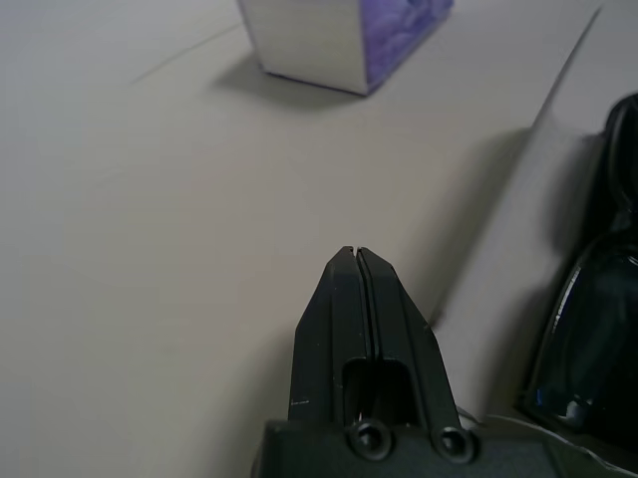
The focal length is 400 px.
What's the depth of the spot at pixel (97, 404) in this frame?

The distance from the camera to the spot at pixel (97, 404) is 0.166 m.

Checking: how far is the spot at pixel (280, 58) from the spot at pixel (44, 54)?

A straight line from the spot at pixel (280, 58) to the spot at pixel (44, 54) would be 0.329 m long.

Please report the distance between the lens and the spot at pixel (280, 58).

In camera coordinates, the spot at pixel (280, 58) has a depth of 0.268 m.

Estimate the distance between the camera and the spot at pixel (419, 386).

From the lens, the spot at pixel (419, 386) is about 0.082 m away.

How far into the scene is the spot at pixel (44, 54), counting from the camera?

Looking through the camera, the spot at pixel (44, 54) is about 0.430 m away.

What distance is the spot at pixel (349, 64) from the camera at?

The scene depth at the spot at pixel (349, 64) is 0.237 m.

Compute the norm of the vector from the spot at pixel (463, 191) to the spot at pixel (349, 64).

The real-world distance between the spot at pixel (463, 191) and the spot at pixel (349, 64) is approximately 0.107 m.

